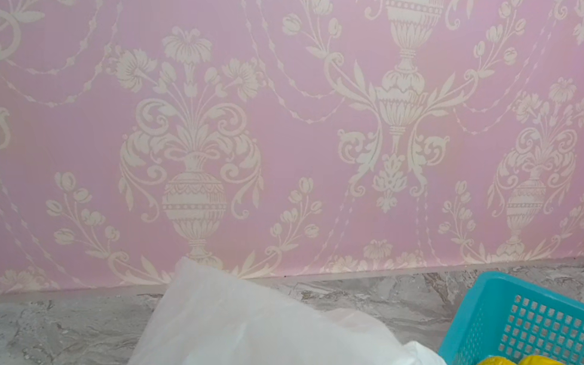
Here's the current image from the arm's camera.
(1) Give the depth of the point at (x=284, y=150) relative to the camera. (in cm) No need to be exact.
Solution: 60 cm.
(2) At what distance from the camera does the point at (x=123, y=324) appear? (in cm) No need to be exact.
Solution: 56 cm.
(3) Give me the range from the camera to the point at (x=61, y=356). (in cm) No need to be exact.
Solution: 52 cm.
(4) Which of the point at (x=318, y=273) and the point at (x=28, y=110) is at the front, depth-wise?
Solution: The point at (x=28, y=110).
